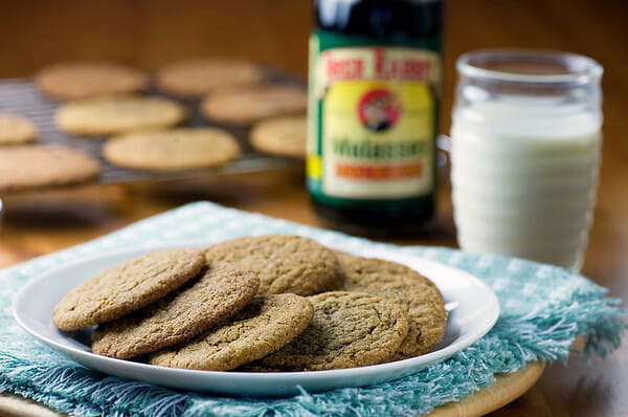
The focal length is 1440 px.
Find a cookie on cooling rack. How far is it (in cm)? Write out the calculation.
Position in the image: (172, 149)
Edge pixels: (103, 152), (239, 146)
Span in the image = √((239 − 103)² + (152 − 146)²) = 136 px
True span ≈ 8.8 cm
Depth = focal length × true span / span in the image = 1440 × 8.8 / 136 = 93.2 cm
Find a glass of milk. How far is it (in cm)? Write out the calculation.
Position in the image: (526, 153)
Edge pixels: (526, 50), (526, 258)
Span in the image = 258 − 50 = 208 px
True span ≈ 11.1 cm
Depth = focal length × true span / span in the image = 1440 × 11.1 / 208 = 76.8 cm
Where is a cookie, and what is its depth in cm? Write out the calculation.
Position in the image: (243, 336)
Edge pixels: (153, 364), (310, 307)
Span in the image = √((310 − 153)² + (364 − 307)²) = 167 px
True span ≈ 6.4 cm
Depth = focal length × true span / span in the image = 1440 × 6.4 / 167 = 55.2 cm
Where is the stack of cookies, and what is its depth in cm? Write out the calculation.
Position in the image: (258, 307)
Edge pixels: (57, 307), (446, 313)
Span in the image = √((446 − 57)² + (313 − 307)²) = 389 px
True span ≈ 15.6 cm
Depth = focal length × true span / span in the image = 1440 × 15.6 / 389 = 57.7 cm
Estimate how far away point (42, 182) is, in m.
0.841
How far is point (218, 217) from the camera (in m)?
0.803
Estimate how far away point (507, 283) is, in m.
0.696
